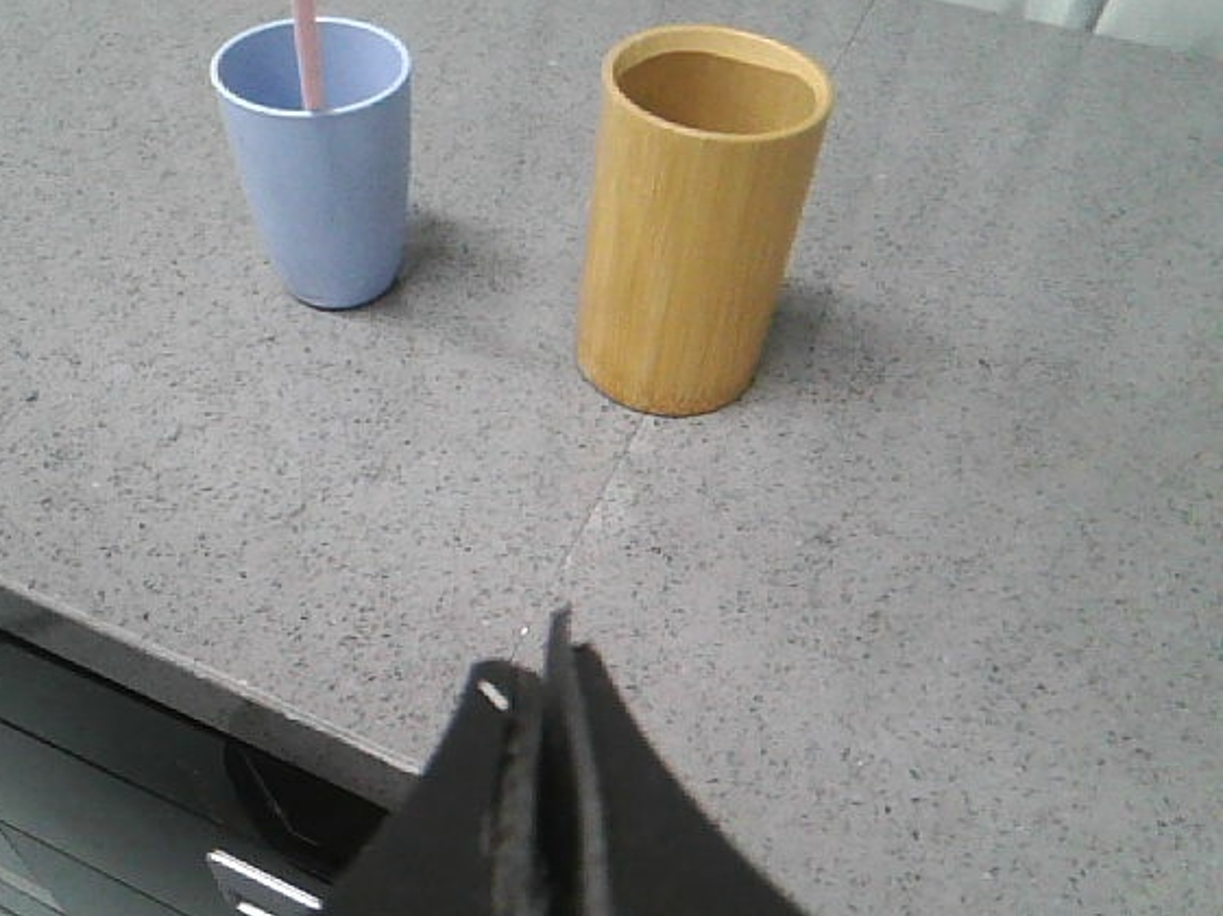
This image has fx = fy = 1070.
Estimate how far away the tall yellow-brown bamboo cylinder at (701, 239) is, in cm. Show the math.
Physical span ≈ 14.8 cm
Edge pixels: (685, 414), (722, 29)
Span in the image = √((722 - 685)² + (414 - 29)²) = 387 px
Depth = focal length · physical span / span in the image = 1070 · 14.8 / 387 = 40.9 cm
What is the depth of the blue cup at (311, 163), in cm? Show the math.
Physical span ≈ 7.2 cm
Edge pixels: (242, 184), (409, 136)
Span in the image = √((409 - 242)² + (184 - 136)²) = 174 px
Depth = focal length · physical span / span in the image = 1070 · 7.2 / 174 = 44.3 cm
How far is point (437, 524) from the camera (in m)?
0.406
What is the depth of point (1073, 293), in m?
0.513
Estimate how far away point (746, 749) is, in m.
0.347
